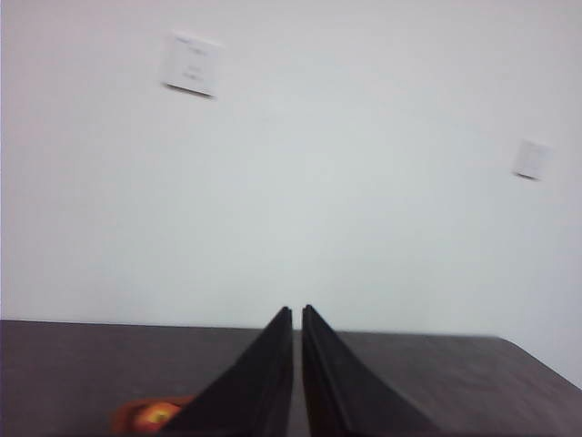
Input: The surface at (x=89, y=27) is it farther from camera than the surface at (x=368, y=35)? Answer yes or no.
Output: no
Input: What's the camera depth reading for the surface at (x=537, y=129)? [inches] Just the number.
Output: 42.1
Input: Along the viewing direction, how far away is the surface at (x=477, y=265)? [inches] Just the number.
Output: 43.7
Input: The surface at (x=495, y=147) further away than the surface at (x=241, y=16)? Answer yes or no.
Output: yes
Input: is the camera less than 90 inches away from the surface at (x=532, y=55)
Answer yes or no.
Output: yes
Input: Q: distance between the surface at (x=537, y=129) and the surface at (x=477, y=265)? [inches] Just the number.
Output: 15.0
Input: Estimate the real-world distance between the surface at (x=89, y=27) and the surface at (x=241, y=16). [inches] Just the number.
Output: 10.1
